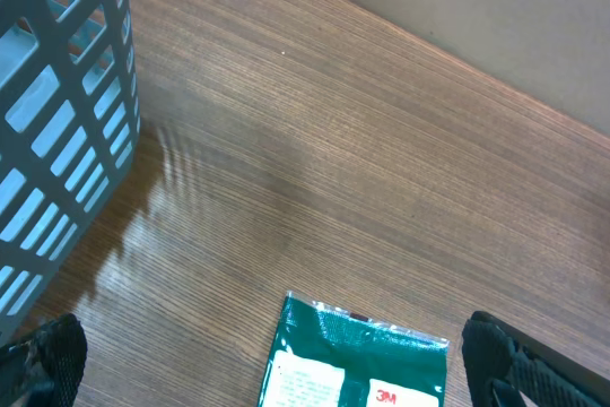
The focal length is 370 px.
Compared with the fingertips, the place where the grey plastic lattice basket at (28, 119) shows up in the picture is higher.
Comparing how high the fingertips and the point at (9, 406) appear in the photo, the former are higher.
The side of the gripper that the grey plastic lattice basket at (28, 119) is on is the left.
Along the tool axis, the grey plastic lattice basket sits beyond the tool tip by 7.3 centimetres.
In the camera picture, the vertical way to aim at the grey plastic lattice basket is up.
